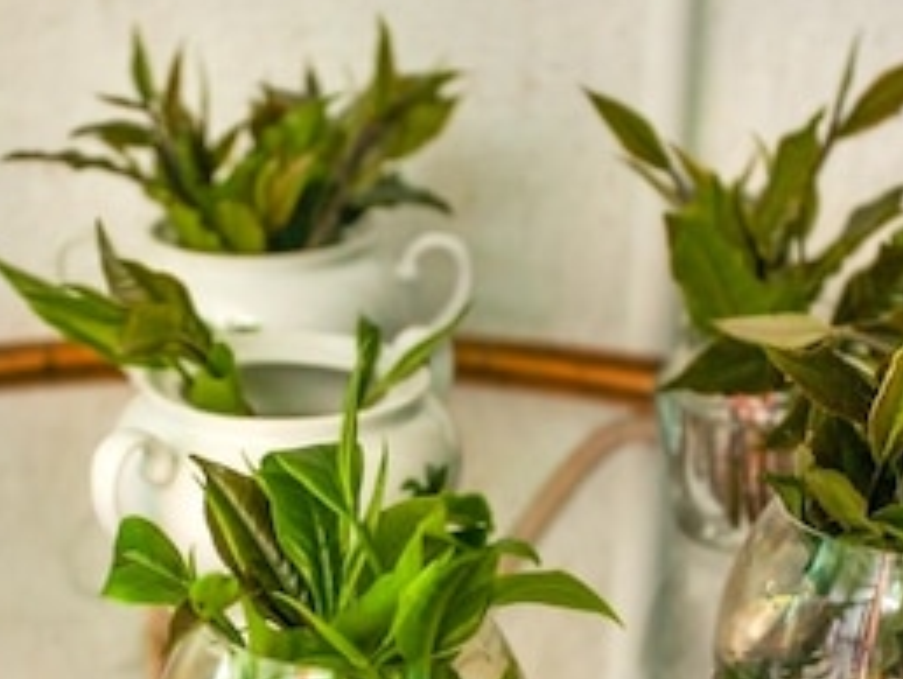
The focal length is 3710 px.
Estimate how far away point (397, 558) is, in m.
1.02
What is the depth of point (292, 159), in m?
1.31
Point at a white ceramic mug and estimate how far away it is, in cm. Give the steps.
Location: (243, 442)
Edge pixels: (92, 467), (439, 400)
Size in the image = sqrt((439 - 92)^2 + (467 - 400)^2) = 353 px
True size ≈ 11.4 cm
Depth = focal length * true size / size in the image = 3710 * 11.4 / 353 = 119.8 cm
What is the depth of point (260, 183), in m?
1.31
